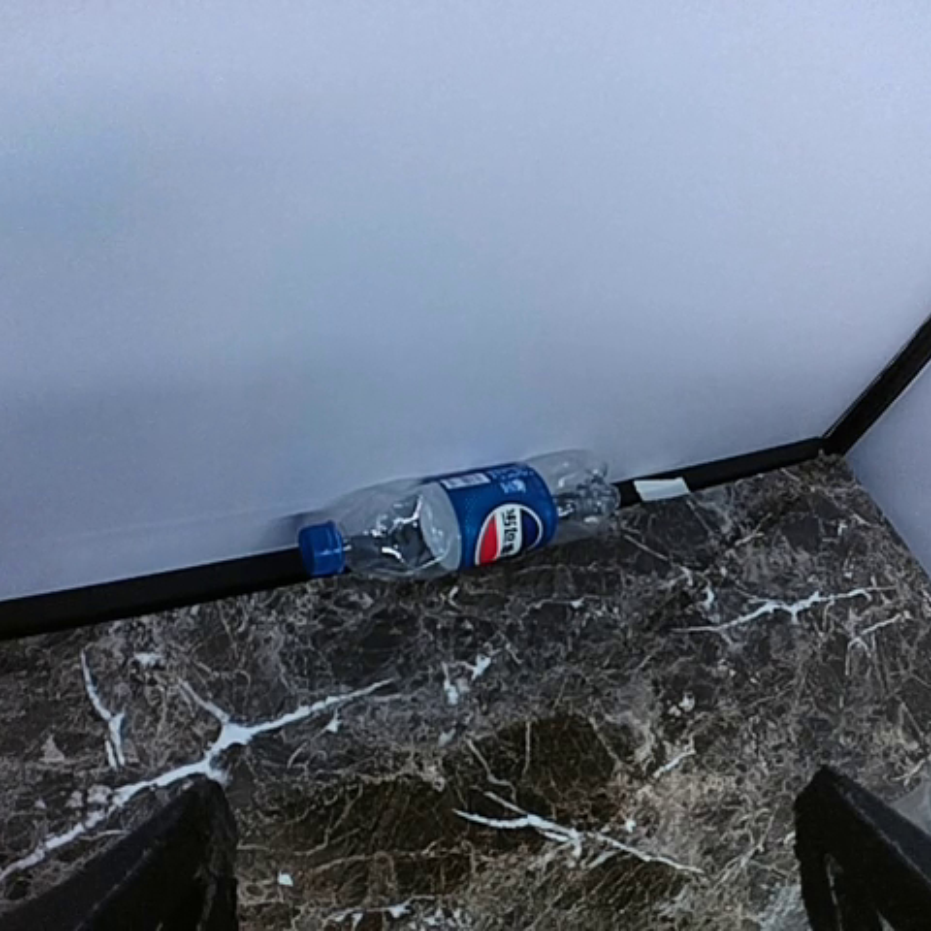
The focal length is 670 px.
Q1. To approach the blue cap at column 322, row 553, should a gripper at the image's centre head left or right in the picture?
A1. left

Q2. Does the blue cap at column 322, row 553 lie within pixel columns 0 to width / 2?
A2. yes

